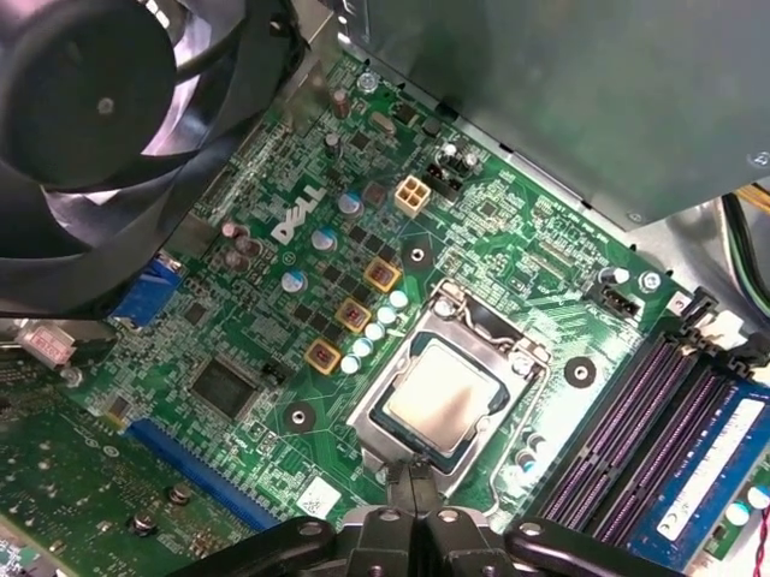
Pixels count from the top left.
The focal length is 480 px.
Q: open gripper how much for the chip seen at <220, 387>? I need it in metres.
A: 0.022
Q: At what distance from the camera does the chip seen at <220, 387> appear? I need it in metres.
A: 0.177
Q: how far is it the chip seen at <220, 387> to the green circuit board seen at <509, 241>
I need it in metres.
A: 0.122
